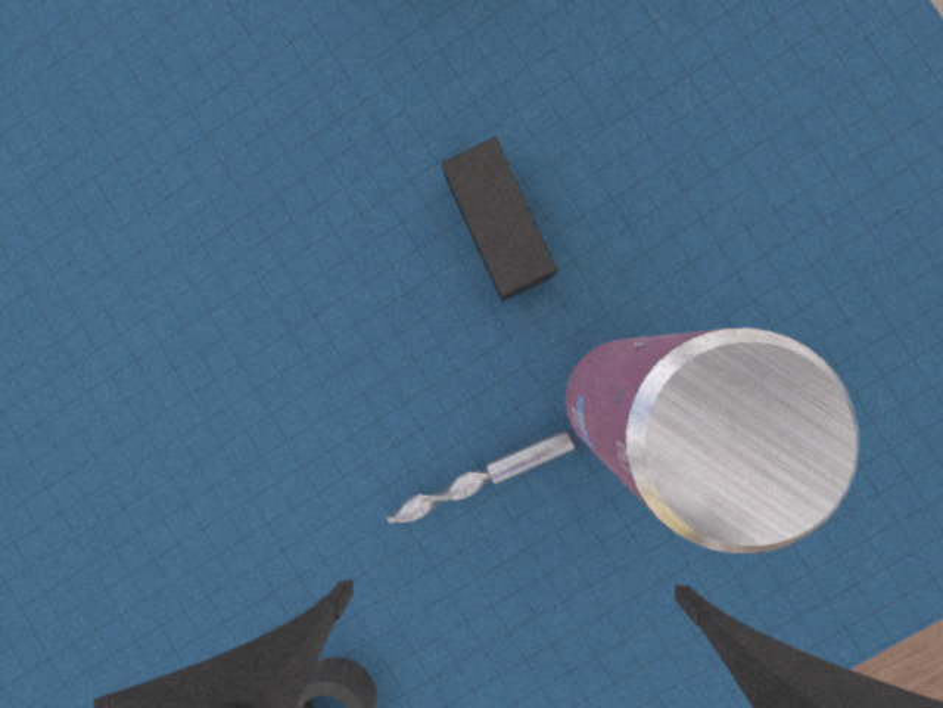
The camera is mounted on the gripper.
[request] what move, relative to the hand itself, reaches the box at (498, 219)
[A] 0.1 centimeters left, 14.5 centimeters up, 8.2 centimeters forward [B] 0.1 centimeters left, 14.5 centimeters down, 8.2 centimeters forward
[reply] [A]
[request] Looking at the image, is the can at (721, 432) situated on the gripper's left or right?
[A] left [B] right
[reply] [B]
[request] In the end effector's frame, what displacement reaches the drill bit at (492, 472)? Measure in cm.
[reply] 0.4 centimeters left, 1.1 centimeters up, 9.6 centimeters forward
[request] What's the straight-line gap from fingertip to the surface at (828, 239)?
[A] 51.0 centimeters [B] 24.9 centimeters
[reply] [B]
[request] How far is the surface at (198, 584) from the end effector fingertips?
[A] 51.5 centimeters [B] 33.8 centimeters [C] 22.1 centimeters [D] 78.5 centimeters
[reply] [C]
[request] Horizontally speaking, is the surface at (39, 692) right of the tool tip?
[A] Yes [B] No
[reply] [B]
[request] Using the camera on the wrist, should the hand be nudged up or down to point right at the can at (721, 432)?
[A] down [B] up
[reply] [B]
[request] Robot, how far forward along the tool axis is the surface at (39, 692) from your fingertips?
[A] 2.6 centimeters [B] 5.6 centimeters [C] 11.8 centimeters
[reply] [C]
